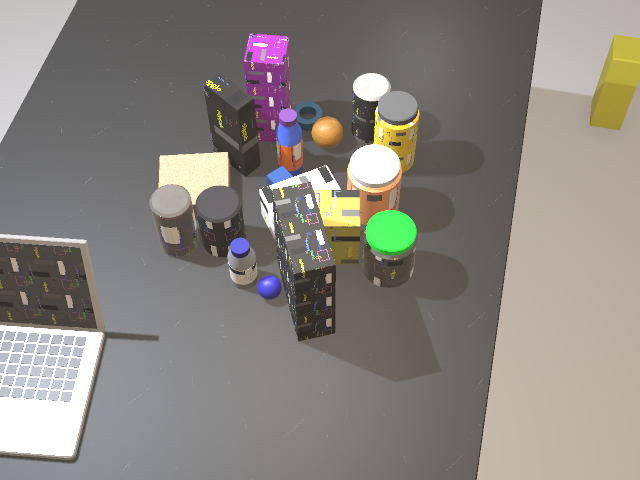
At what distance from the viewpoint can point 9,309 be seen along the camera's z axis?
146.2 cm

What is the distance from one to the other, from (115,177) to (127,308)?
10.76 inches

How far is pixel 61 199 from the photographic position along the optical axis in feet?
5.389

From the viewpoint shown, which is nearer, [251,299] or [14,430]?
[14,430]

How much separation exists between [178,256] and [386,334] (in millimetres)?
373

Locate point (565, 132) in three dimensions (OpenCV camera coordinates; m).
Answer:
(0.744, -0.326, 2.836)

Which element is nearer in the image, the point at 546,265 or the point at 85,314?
the point at 85,314

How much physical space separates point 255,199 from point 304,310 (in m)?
0.307

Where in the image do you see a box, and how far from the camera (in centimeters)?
(305, 260), 132.5 centimeters

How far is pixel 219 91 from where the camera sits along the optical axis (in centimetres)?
154.2

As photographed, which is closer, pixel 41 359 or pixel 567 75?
pixel 41 359

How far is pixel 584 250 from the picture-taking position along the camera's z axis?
2598 mm

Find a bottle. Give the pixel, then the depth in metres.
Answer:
[289, 142], 1.589 metres

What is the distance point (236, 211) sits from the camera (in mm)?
1492

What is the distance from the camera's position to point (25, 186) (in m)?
1.659

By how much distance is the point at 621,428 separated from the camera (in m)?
2.306

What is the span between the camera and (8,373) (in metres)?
1.441

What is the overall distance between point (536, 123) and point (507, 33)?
1.038 meters

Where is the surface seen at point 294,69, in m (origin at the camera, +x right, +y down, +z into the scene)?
(-0.049, -0.330, 1.812)
